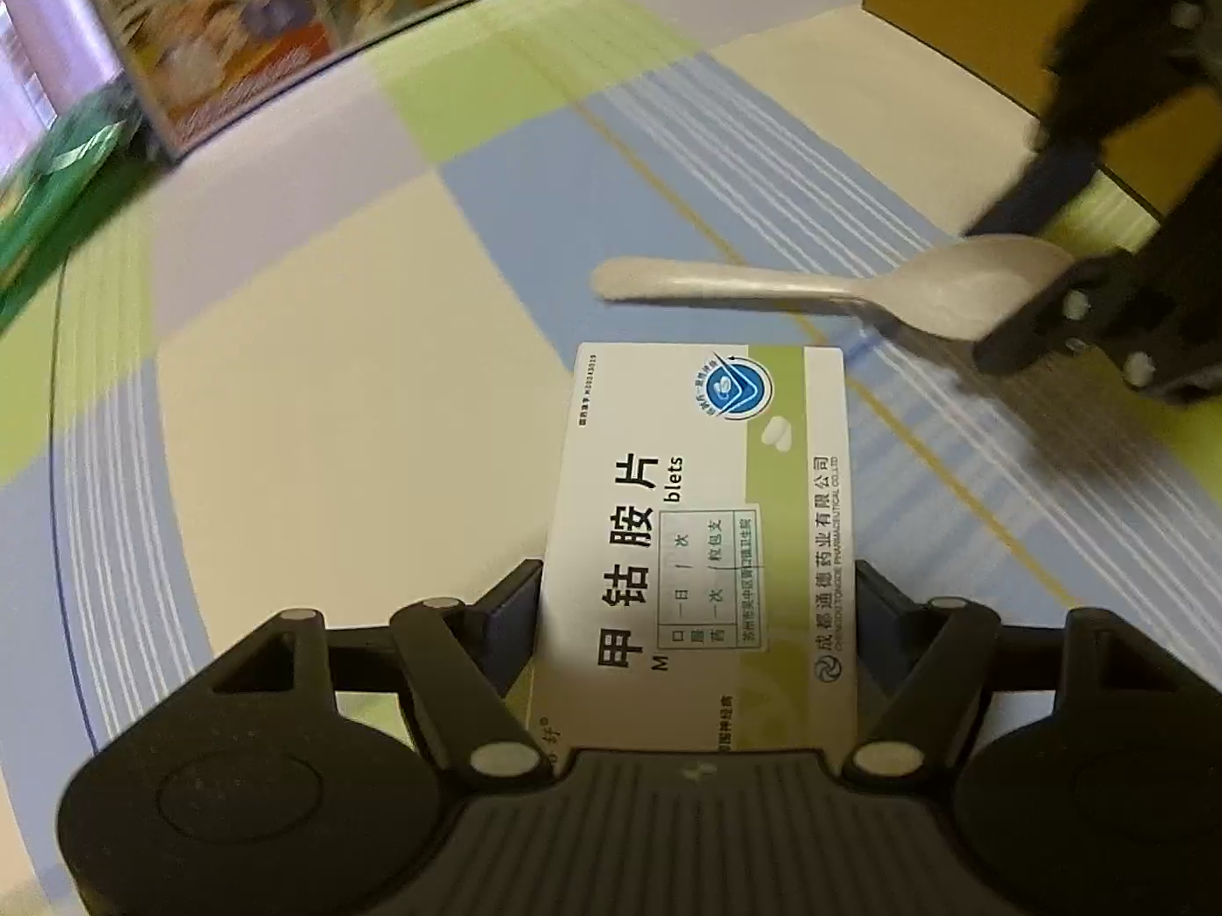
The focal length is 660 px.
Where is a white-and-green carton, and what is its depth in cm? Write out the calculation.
Location: (695, 622)
Edge pixels: (545, 555), (852, 553)
Span in pixels = √((852 - 545)² + (555 - 553)²) = 307 px
Actual span ≈ 6.9 cm
Distance from the camera = focal length · actual span / span in pixels = 660 · 6.9 / 307 = 14.8 cm
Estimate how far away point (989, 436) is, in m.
0.186
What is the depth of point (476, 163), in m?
0.240
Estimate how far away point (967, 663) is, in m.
0.080
